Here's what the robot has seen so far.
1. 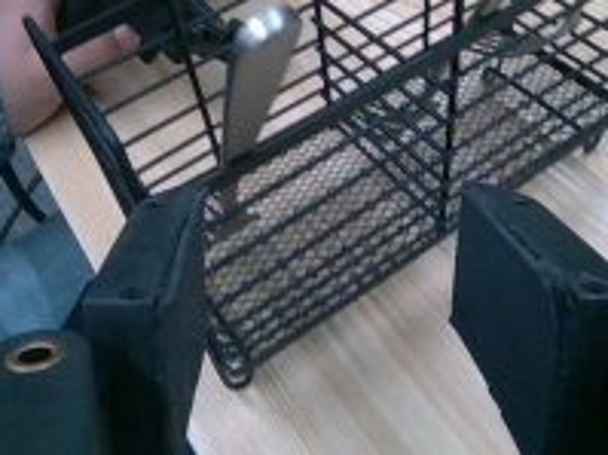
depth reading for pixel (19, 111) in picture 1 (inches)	13.4
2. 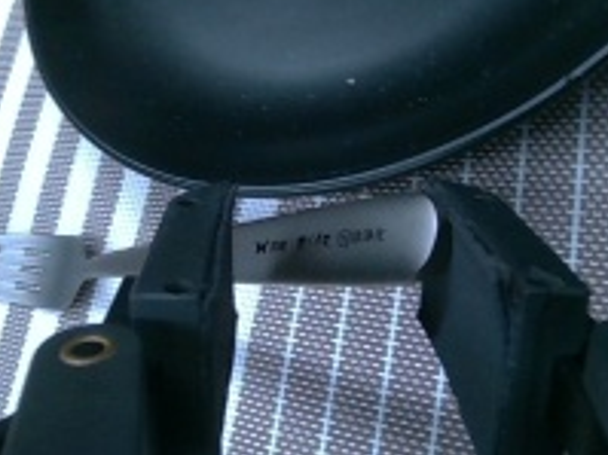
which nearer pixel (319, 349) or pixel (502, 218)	pixel (502, 218)
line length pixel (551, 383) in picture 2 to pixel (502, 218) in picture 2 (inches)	0.9
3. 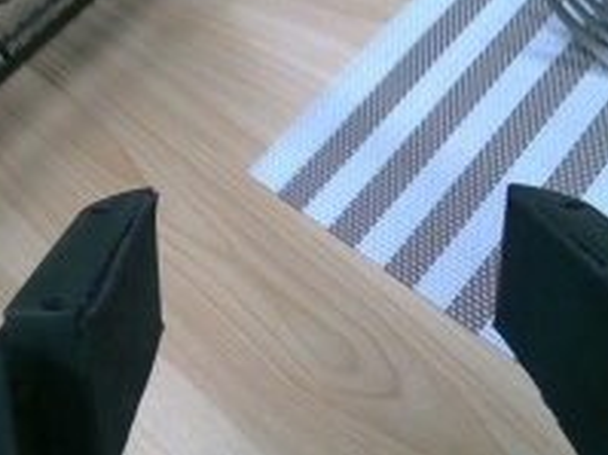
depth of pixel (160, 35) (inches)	10.7
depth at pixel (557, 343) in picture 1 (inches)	2.9
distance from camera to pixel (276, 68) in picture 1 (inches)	5.4
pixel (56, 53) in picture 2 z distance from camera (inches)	7.9
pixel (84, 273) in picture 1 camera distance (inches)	14.9
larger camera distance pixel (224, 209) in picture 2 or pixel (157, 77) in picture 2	pixel (157, 77) in picture 2
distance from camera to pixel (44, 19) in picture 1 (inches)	13.1
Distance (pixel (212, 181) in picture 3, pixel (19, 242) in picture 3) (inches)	2.9
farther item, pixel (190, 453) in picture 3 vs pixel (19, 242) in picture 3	pixel (19, 242) in picture 3
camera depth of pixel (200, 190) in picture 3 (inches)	9.1
